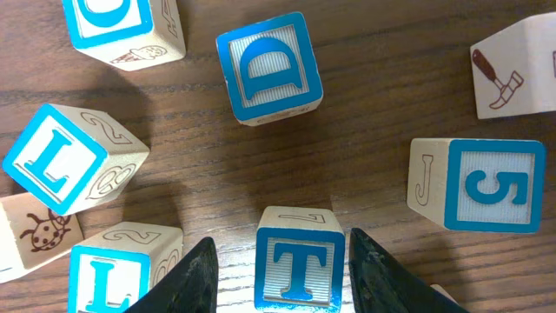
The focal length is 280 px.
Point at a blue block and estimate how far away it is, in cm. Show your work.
Location: (300, 253)
Endpoints: (255, 268), (342, 272)
Span in pixels = sqrt((342 - 255)**2 + (272 - 268)**2) = 87 px
True span ~ 2.9 cm
Depth = focal length * true span / span in pixels = 280 * 2.9 / 87 = 9.3 cm
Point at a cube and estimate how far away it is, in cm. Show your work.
Location: (265, 50)
Endpoints: (226, 82), (315, 58)
Span in pixels = sqrt((315 - 226)**2 + (82 - 58)**2) = 92 px
True span ~ 3.0 cm
Depth = focal length * true span / span in pixels = 280 * 3.0 / 92 = 9.1 cm
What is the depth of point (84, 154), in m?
0.098
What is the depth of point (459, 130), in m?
0.119
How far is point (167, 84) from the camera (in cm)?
12.5
